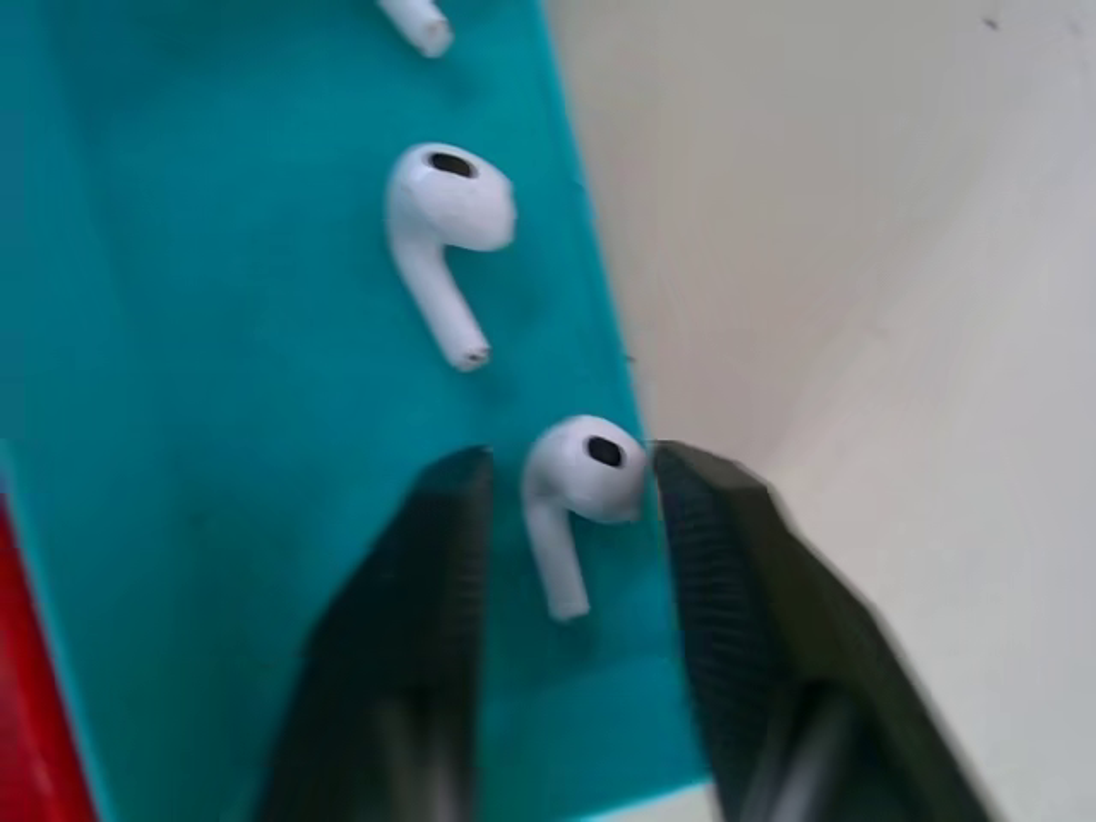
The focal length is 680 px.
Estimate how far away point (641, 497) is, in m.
0.096
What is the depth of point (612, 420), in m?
0.108
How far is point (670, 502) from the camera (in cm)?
9.0
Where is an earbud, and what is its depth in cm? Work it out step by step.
Location: (451, 197)
Opposite edges: (451, 146), (451, 363)
Size in the image = 363 - 146 = 217 px
True size ≈ 3.1 cm
Distance from the camera = focal length · true size / size in the image = 680 · 3.1 / 217 = 9.7 cm
